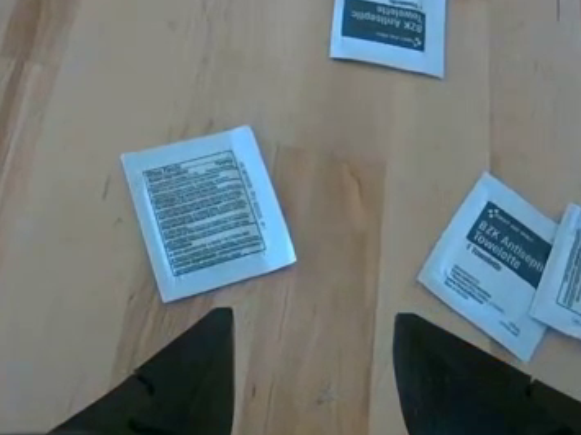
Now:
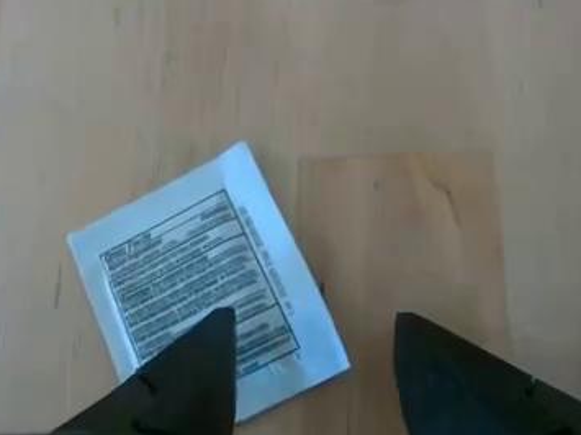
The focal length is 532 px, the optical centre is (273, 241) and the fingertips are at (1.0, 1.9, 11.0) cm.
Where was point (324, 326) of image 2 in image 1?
[284, 238]
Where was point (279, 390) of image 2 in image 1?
[250, 270]
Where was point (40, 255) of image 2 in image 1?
[97, 163]
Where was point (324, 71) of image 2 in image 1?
[300, 97]
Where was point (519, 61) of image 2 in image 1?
[406, 122]
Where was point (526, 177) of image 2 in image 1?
[400, 183]
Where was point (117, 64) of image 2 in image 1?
[166, 55]
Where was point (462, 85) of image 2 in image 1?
[375, 126]
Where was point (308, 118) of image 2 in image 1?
[287, 121]
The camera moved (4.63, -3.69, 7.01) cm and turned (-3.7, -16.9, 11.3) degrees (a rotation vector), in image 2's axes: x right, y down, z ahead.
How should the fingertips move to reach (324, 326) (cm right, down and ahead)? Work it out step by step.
Same point in image 1: (284, 238)
Lens distortion: small
Without the rotation = (284, 238) rotated by (3.7, 16.9, -11.3) degrees = (442, 184)
Parallax in y = 184 - 326 = -142 px
Pixels from centre = 184 - 241 = -57 px
Depth = (focal length * move down - pixels from centre * move ahead) / parallax = (532 * (-3.69) - (-57) * 7.01) / (-142) = (-1963.08 - (-399.57)) / (-142) = -1563.51 / (-142) = 11.0 cm
Right of the camera = (x - centre x) * depth / focal length = (324 - 273) * 11.0 / 532 = 1.1 cm
Down from the camera = (y - centre y) * depth / focal length = (326 - 241) * 11.0 / 532 = 1.8 cm
From the fingertips = (right, down, depth) - fingertips = (1.1, 1.8, 11.0) - (1.0, 1.9, 11.0) = (0.1, -0.1, 0.0) cm
Between the fingers? yes
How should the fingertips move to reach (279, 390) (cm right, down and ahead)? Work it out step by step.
Same point in image 1: (250, 270)
Lens distortion: small
Without the rotation = (250, 270) rotated by (3.7, 16.9, -11.3) degrees = (412, 224)
Parallax in y = 224 - 390 = -166 px
Pixels from centre = 224 - 241 = -17 px
Depth = (focal length * move down - pixels from centre * move ahead) / parallax = (532 * (-3.69) - (-17) * 7.01) / (-166) = (-1963.08 - (-119.17)) / (-166) = -1843.91 / (-166) = 11.1 cm
Right of the camera = (x - centre x) * depth / focal length = (279 - 273) * 11.1 / 532 = 0.1 cm
Down from the camera = (y - centre y) * depth / focal length = (390 - 241) * 11.1 / 532 = 3.1 cm
From the fingertips = (right, down, depth) - fingertips = (0.1, 3.1, 11.1) - (1.0, 1.9, 11.0) = (-0.9, 1.2, 0.1) cm
Between the fingers? maybe
